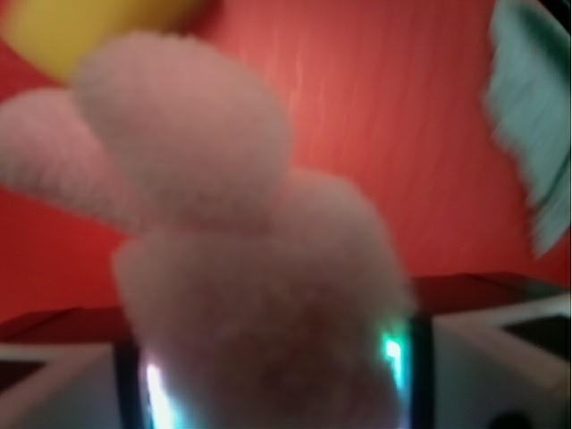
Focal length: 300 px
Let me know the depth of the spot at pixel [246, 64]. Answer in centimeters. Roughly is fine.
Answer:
roughly 9 cm
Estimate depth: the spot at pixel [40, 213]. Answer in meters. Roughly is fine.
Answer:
roughly 0.10 m
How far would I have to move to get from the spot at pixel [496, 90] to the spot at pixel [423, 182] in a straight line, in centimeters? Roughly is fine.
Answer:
roughly 4 cm
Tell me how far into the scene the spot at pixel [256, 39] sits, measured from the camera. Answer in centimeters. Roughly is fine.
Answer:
roughly 9 cm
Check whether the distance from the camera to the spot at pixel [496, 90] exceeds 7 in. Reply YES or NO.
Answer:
NO
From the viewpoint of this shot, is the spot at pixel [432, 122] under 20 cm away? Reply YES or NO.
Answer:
YES
